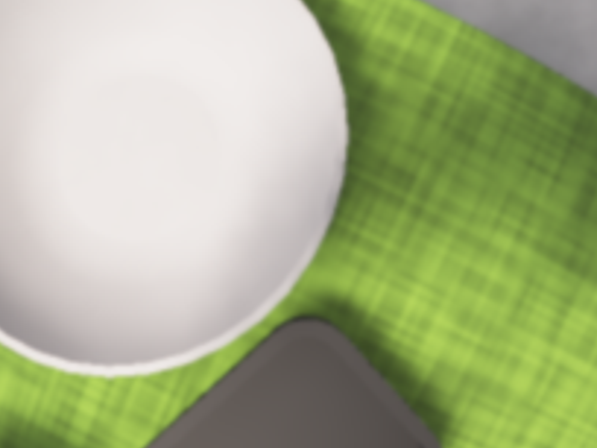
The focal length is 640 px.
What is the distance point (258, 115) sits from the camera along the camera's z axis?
0.245m

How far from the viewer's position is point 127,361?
8.21 inches

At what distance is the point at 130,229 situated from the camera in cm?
24.9

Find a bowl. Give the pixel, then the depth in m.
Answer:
(130, 150), 0.251 m

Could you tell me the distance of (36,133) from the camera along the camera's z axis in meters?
0.249

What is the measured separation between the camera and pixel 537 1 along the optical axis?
1024 mm

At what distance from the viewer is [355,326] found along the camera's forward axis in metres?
0.250

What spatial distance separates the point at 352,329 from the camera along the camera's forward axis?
0.821 feet
